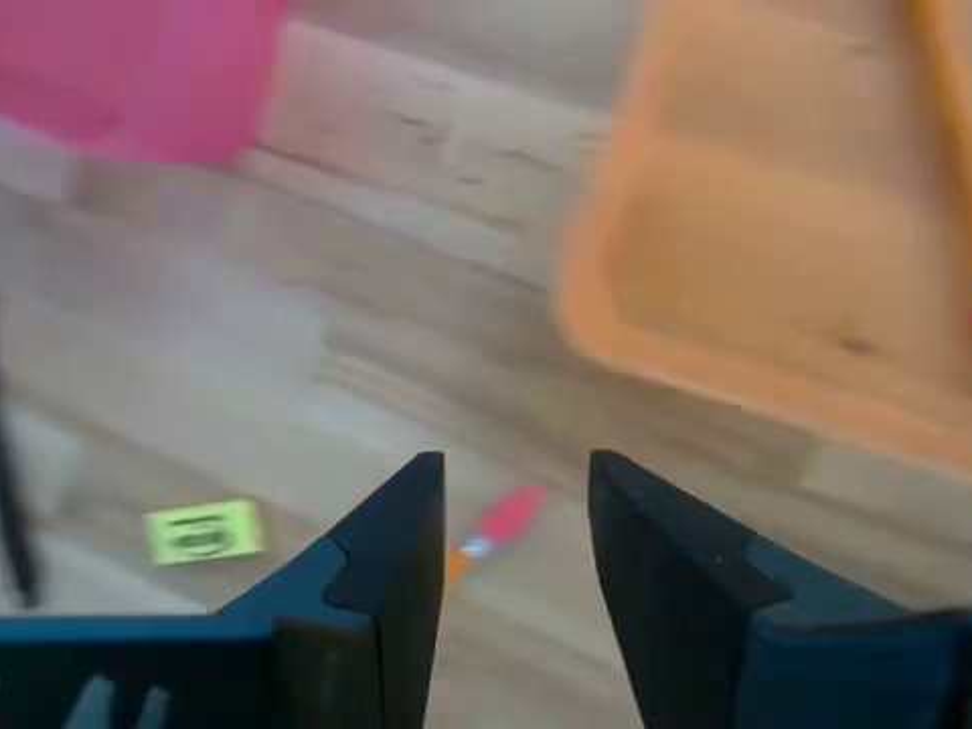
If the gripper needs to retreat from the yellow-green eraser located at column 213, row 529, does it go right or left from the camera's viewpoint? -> Right.
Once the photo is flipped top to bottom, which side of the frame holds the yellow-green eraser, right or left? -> Left.
